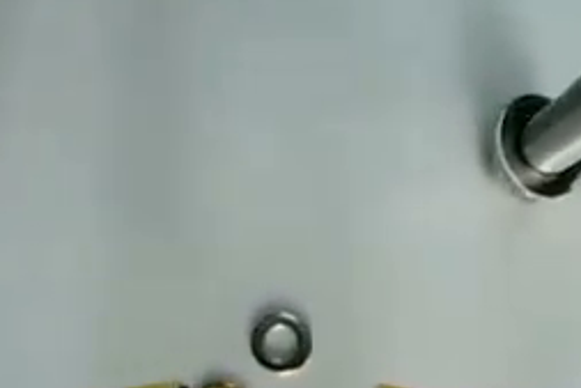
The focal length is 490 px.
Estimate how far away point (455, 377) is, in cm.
13.9
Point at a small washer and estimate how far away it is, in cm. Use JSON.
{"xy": [281, 331], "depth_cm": 14.7}
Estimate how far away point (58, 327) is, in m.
0.151
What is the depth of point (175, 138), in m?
0.165
